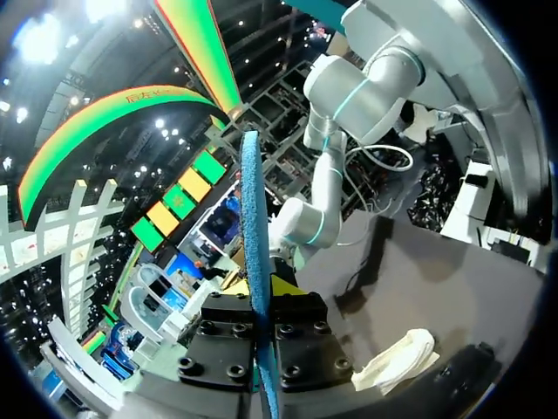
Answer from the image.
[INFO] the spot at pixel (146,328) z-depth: 395.9 cm
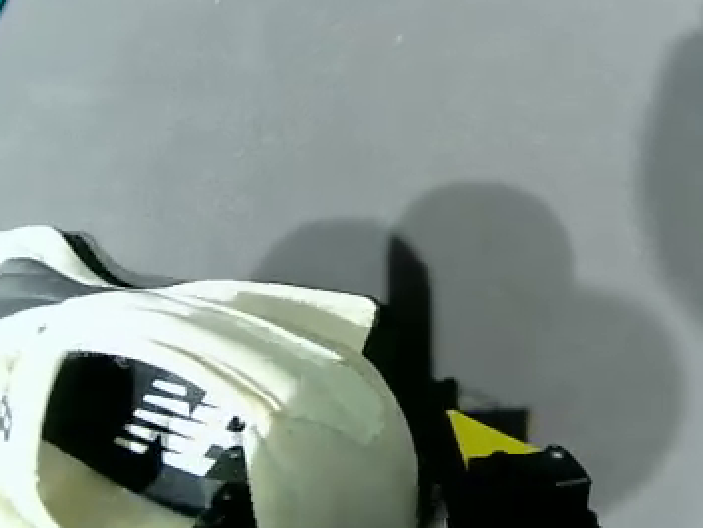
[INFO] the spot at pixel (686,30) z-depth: 14.3 cm
